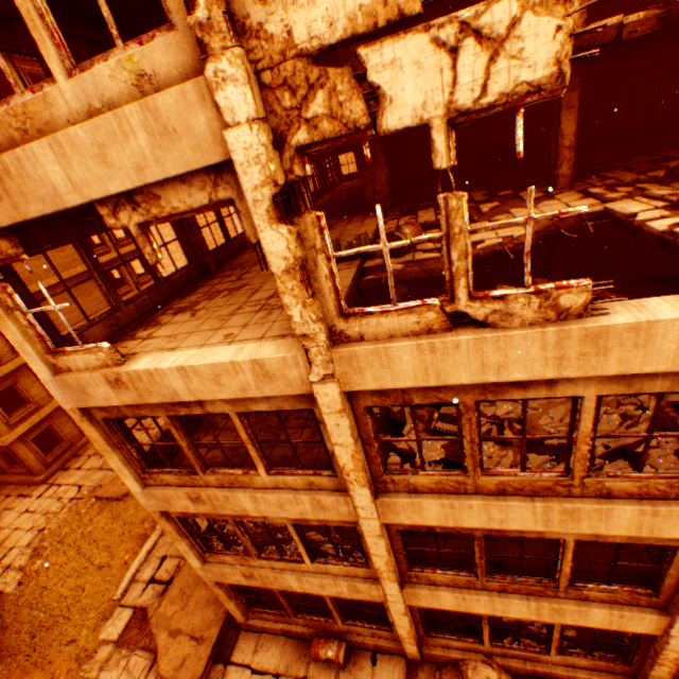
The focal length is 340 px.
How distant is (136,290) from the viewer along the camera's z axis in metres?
26.7

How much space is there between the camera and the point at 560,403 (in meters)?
6.12

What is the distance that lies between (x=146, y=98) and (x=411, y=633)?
36.3 feet

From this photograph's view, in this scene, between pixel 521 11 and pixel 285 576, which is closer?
pixel 521 11

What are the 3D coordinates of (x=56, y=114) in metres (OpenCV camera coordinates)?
(-3.01, -2.40, 3.61)

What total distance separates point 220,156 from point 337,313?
2.07m

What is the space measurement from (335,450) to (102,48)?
9.75m

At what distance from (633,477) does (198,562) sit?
30.5 feet

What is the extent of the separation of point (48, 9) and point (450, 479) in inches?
286

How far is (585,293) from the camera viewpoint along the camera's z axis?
3506 mm

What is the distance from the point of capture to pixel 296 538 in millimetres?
7203

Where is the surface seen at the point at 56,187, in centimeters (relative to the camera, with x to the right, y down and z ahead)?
(-326, -176, 392)

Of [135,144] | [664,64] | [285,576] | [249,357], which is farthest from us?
[664,64]

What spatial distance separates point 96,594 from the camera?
1219cm

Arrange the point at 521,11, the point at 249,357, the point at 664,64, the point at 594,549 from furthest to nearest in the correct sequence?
1. the point at 664,64
2. the point at 594,549
3. the point at 249,357
4. the point at 521,11

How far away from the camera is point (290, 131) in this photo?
3275mm

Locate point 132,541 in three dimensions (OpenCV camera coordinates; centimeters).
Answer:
(-834, 813, 1365)

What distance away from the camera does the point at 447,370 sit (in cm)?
415

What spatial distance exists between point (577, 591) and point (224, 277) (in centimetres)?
1028

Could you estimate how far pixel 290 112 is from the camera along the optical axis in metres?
3.19

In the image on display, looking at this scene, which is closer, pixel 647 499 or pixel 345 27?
pixel 345 27

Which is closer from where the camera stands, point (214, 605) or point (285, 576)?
point (285, 576)

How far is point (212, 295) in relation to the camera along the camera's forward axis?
26.4ft
